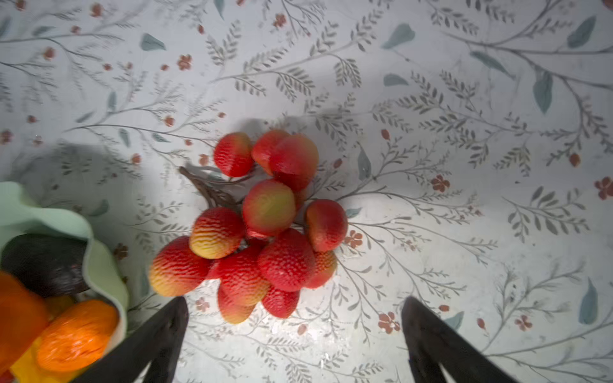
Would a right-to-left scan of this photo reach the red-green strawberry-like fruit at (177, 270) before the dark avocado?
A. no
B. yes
B. yes
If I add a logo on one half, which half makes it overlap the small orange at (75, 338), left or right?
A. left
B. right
A. left
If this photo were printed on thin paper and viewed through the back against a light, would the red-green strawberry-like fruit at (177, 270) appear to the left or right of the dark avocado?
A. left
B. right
A. left
